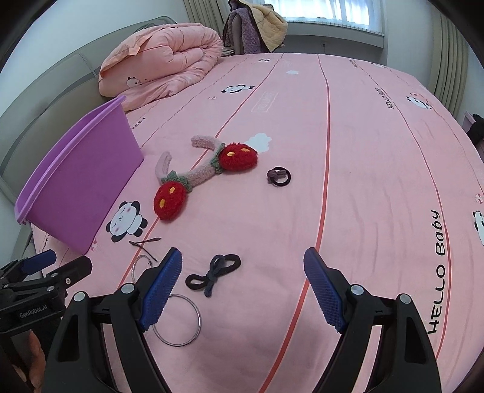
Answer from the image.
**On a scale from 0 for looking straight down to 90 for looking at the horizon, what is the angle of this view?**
40 deg

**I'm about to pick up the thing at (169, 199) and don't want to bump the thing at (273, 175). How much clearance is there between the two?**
30 mm

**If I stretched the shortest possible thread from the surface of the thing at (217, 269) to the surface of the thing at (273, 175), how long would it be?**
127 mm

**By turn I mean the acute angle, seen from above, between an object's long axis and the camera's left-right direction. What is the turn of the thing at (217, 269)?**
34 deg

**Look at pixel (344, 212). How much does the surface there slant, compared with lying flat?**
0 deg

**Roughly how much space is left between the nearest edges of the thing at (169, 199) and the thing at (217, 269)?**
96 mm

